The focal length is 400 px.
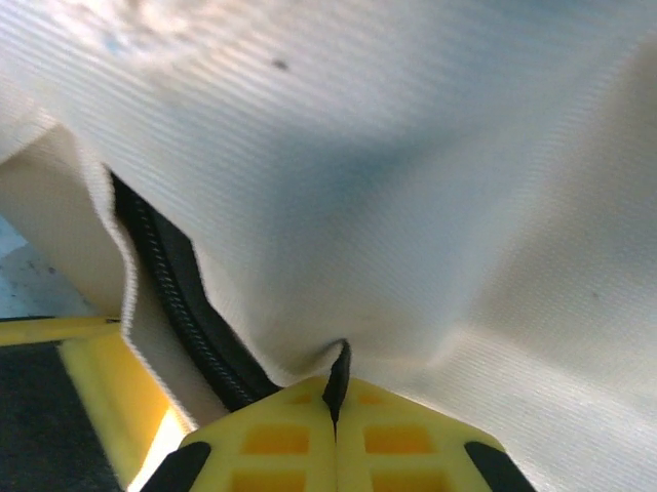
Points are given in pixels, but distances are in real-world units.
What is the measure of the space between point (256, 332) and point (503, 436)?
0.08 m

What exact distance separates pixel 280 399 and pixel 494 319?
0.06m

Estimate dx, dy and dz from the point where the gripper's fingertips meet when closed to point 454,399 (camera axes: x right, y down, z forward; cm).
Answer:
(3.4, 0.8, 2.1)

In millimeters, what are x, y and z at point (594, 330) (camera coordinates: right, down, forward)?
(67, 20, 101)

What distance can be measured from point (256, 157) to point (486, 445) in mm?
59

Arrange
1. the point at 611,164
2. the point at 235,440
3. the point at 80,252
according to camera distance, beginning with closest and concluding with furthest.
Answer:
the point at 235,440 < the point at 611,164 < the point at 80,252

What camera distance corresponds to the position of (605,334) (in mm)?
101

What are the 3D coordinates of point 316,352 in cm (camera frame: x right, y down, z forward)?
(-0.3, 2.4, 9.6)

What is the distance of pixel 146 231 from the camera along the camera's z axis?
0.10m

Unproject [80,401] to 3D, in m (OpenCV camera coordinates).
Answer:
(-0.051, 0.031, 0.081)

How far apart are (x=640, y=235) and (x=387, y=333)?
0.06 metres

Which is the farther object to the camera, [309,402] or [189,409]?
[189,409]

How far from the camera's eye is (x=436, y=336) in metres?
0.10

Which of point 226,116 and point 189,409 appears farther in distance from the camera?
point 189,409

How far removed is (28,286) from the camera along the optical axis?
12.5 centimetres

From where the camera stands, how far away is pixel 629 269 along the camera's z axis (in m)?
0.10

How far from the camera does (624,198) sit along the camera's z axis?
0.301 ft

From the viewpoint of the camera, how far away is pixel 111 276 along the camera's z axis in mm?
120

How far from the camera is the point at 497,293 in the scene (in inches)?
4.06

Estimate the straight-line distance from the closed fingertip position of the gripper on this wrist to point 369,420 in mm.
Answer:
23

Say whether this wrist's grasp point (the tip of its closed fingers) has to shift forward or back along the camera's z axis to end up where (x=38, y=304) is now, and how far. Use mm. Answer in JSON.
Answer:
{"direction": "forward", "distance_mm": 33}

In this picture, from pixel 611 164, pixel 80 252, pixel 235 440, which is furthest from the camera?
pixel 80 252

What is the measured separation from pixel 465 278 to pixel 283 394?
0.165 feet

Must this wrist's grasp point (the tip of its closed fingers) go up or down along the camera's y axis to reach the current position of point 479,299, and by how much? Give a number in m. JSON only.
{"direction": "up", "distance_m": 0.022}

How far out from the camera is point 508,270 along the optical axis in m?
0.10

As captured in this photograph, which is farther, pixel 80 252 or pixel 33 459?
pixel 80 252

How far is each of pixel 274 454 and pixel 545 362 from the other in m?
0.08
